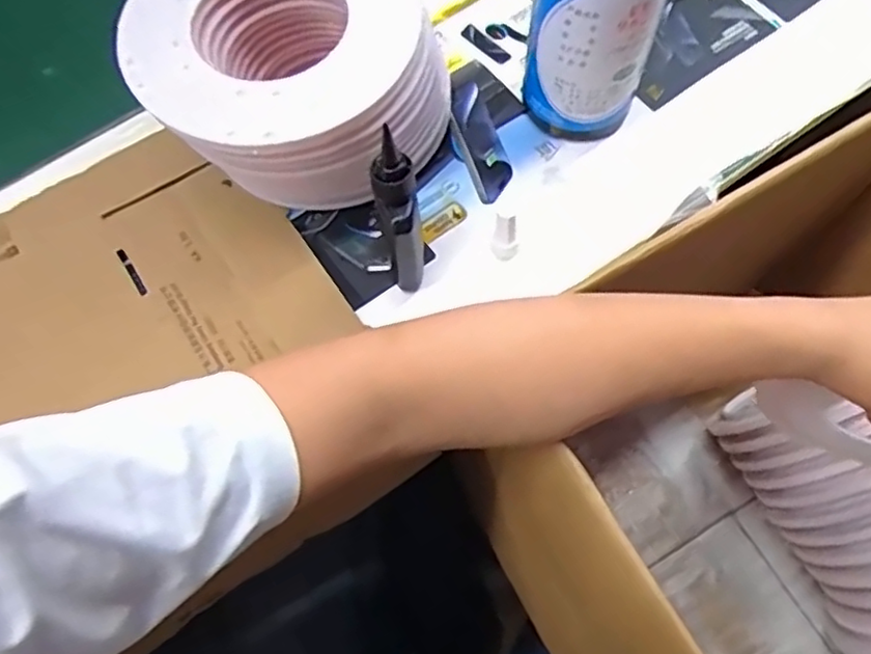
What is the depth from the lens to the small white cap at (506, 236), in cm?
48.0
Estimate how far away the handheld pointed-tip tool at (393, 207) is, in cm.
43.4
